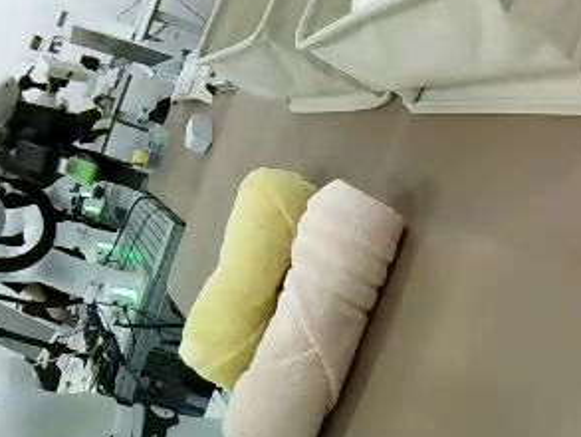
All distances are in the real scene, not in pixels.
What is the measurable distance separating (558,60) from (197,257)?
0.78 meters

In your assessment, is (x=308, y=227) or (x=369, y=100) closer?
(x=308, y=227)

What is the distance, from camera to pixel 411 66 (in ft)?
1.54

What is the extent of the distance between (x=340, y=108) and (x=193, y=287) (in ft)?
1.31

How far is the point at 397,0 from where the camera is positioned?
0.38 m

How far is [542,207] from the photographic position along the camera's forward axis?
41.0cm

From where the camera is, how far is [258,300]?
0.68 metres

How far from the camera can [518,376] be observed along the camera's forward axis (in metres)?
0.38

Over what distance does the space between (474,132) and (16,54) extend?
4.76 metres

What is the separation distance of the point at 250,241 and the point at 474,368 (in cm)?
31.0

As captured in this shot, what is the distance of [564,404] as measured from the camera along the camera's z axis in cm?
33.7

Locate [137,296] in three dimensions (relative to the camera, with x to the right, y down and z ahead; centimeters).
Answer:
(-43.5, 21.7, 201.6)

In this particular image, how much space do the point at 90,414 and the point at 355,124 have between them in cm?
55.5

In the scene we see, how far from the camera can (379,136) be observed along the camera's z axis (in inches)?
25.52

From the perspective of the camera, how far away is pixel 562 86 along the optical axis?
38.1 cm

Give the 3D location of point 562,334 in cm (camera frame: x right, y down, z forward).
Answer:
(14.3, 5.8, 35.8)

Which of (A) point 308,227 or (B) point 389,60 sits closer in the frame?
(B) point 389,60

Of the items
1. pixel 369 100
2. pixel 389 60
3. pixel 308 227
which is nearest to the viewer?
pixel 389 60

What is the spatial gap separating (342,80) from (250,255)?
18.3cm

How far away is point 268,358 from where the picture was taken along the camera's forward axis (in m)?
0.52

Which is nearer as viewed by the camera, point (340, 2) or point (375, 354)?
point (375, 354)

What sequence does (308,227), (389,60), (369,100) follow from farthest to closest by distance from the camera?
(369,100), (308,227), (389,60)

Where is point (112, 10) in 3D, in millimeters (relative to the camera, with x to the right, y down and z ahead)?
(-1231, -1482, 4841)
